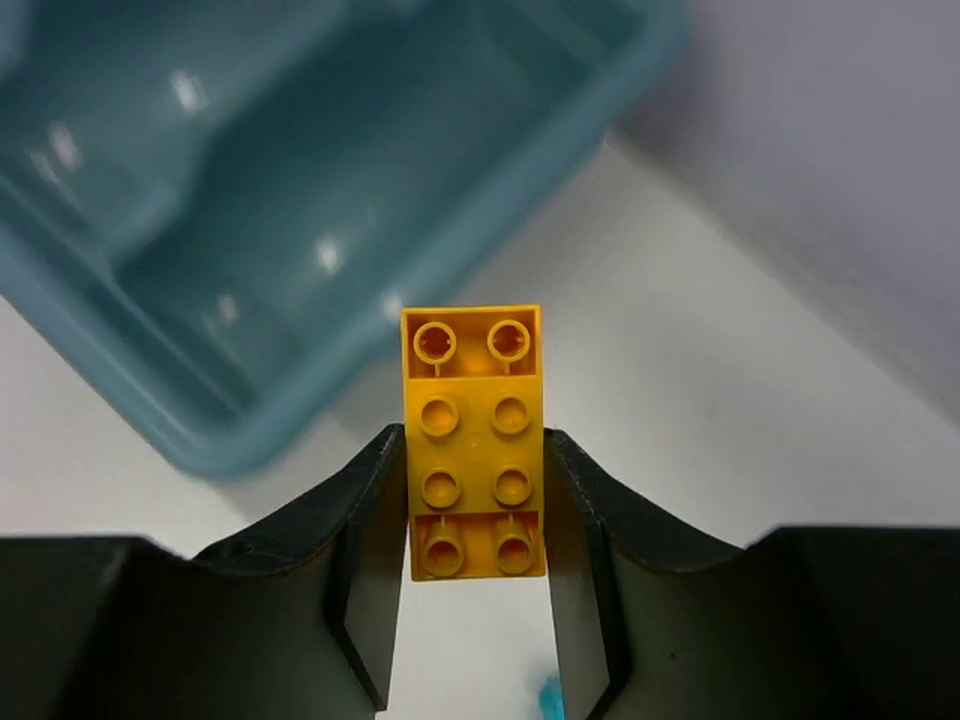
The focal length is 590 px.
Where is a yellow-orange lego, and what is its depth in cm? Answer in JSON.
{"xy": [471, 359], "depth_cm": 13.3}
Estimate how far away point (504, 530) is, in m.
0.13
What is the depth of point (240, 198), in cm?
29.6
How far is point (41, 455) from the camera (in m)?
0.29
